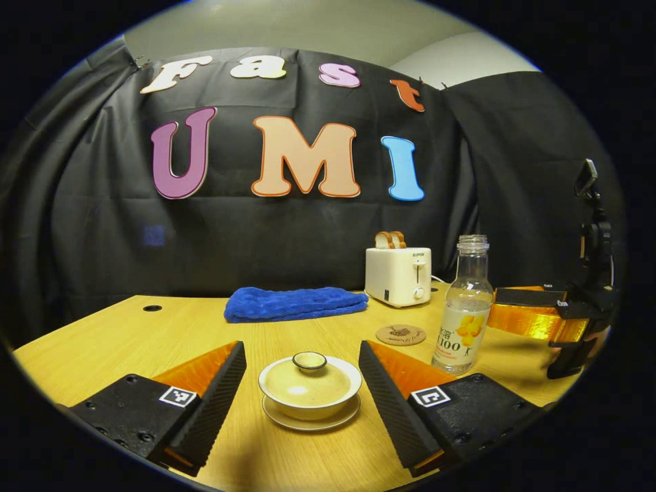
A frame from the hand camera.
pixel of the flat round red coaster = Not in the image
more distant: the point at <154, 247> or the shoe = No shoe in this image
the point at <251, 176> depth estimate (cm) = 59
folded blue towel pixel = <293, 303>
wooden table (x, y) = <153, 335>
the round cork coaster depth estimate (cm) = 34
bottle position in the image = <464, 305>
